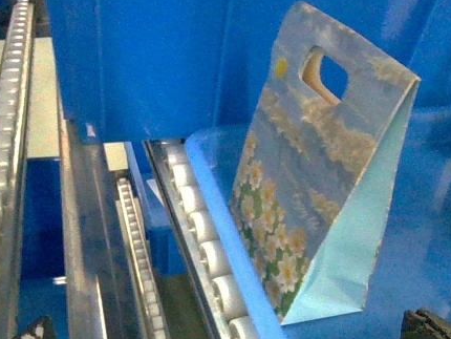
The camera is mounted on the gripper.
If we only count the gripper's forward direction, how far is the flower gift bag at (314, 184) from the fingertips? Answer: 13.1 centimetres.
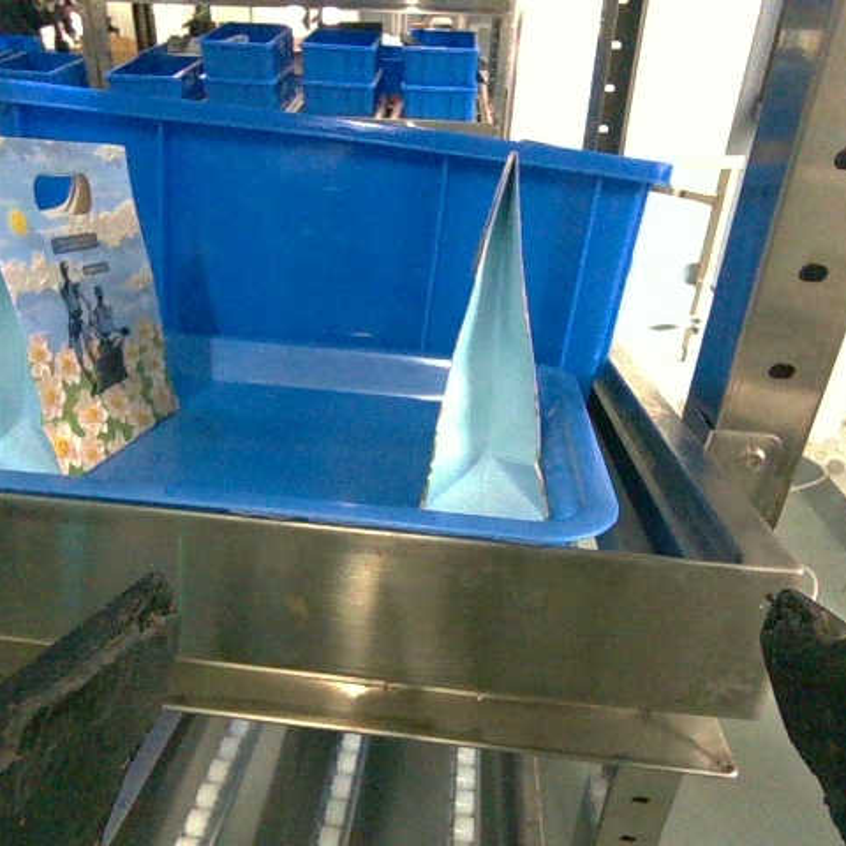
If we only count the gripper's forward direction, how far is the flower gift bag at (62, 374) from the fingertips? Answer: 22.8 centimetres.
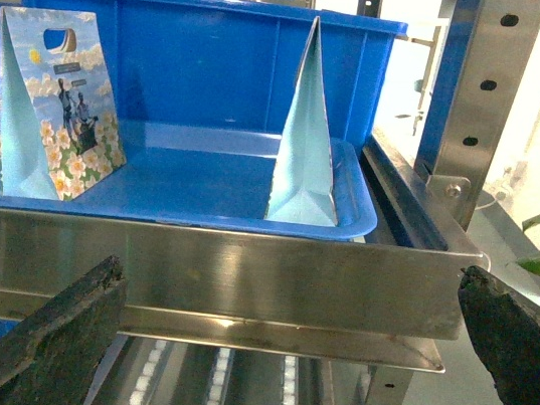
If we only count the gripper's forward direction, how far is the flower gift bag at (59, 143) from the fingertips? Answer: 22.8 centimetres.
